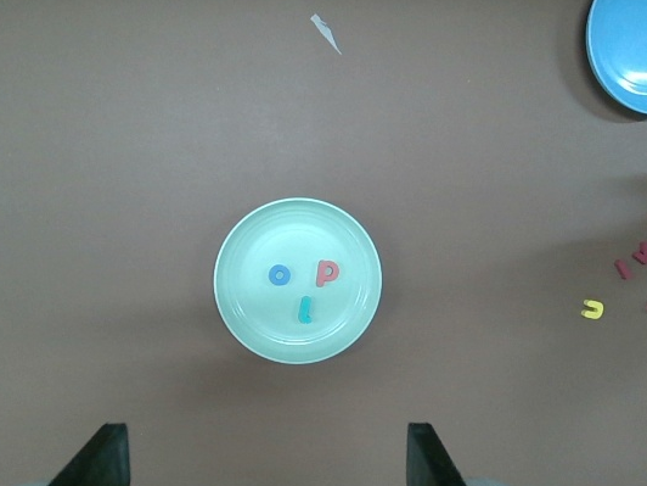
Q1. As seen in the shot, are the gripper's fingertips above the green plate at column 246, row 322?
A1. No.

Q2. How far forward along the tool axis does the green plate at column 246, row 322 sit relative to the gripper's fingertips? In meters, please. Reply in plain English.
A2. In the pointing direction, the distance still to close between the jaws and the green plate at column 246, row 322 is 0.399m.

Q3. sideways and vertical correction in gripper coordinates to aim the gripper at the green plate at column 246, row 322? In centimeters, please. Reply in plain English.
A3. Aligning the claw with the green plate at column 246, row 322 in the gripper's own frame takes 5.4cm to the left and 5.3cm down.

